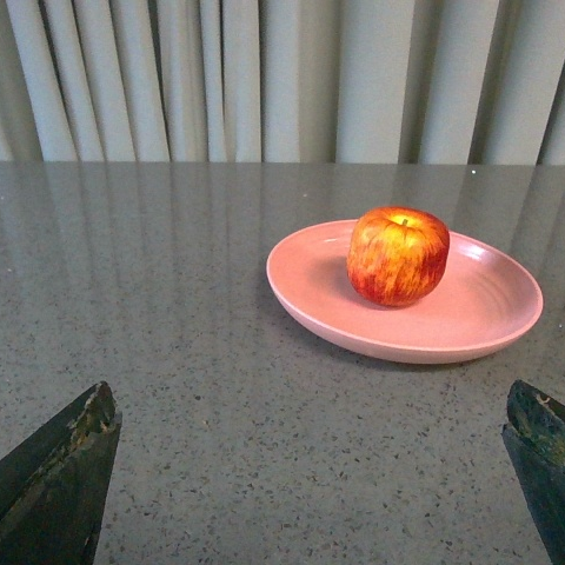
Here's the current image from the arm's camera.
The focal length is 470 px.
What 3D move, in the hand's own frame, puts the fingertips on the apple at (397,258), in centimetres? right: 8.1, down: 6.7, forward: 19.9
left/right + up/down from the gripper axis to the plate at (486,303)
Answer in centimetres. right: 15.9, down: 11.2
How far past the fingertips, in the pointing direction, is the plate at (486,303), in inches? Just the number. 8.5
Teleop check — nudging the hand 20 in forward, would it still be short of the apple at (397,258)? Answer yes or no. No.
